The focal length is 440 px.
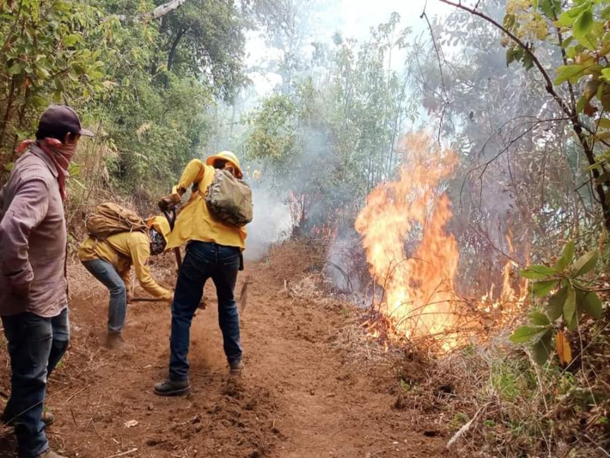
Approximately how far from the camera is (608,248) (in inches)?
134

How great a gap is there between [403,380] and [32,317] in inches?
128

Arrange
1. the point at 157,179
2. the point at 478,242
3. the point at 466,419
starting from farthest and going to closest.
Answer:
the point at 157,179 > the point at 478,242 > the point at 466,419

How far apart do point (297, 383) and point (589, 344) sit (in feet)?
8.44

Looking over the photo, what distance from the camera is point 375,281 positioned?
7.38 metres

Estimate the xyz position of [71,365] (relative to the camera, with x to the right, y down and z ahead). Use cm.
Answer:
(-221, 129, 400)

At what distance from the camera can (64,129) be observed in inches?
107

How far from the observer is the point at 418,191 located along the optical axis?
8.56 m

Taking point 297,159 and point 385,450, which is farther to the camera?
point 297,159

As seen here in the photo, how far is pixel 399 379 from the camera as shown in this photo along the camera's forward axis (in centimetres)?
426

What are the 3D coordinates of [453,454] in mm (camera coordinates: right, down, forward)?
(1009, 1534, 3033)

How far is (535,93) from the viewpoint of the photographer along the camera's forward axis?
801cm

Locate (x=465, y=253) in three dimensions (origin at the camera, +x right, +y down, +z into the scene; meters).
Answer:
(2.77, 0.42, 7.69)

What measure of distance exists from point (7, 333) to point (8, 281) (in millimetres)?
426

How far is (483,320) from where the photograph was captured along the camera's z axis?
195 inches

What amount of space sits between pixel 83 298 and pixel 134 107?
6.25 metres

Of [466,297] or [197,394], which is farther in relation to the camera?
[466,297]

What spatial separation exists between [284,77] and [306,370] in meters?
19.2

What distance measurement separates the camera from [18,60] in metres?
3.83

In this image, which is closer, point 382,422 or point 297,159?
point 382,422

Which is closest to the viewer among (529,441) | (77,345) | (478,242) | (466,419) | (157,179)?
(529,441)

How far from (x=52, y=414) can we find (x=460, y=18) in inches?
406

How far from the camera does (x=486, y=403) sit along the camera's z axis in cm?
321
